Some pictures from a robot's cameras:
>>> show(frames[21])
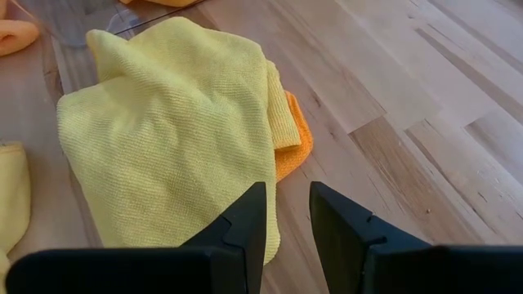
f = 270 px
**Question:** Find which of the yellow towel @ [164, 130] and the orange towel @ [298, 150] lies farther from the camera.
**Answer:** orange towel

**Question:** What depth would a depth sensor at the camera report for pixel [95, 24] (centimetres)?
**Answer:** 31.3

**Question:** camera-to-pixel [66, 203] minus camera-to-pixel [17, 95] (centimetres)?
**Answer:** -5.3

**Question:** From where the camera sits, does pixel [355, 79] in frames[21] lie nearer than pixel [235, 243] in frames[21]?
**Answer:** No.

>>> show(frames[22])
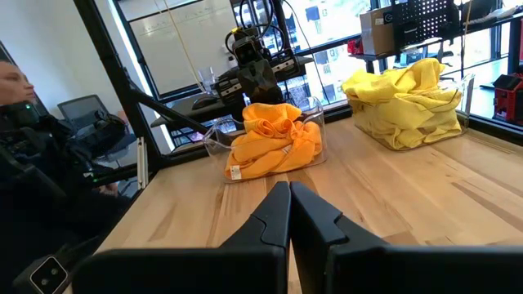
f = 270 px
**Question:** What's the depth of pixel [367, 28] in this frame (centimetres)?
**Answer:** 210.3

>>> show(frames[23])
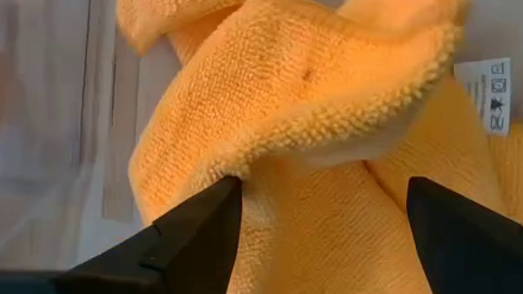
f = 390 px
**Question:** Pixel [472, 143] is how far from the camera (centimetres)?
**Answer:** 13.5

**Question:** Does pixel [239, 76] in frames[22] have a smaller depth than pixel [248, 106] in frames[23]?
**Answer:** No.

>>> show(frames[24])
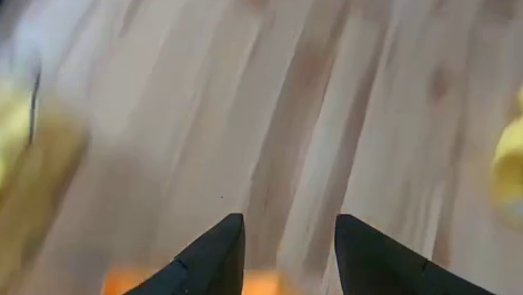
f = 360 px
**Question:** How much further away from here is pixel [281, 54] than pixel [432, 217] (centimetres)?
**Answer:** 5.9

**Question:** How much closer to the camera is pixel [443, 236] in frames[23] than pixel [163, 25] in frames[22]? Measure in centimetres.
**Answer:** 313.3

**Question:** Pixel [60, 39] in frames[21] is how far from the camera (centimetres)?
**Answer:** 30.5

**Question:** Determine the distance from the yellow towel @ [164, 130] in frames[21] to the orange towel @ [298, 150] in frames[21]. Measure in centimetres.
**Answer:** 10.0

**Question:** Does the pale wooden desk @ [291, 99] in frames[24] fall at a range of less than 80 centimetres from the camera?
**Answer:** Yes.

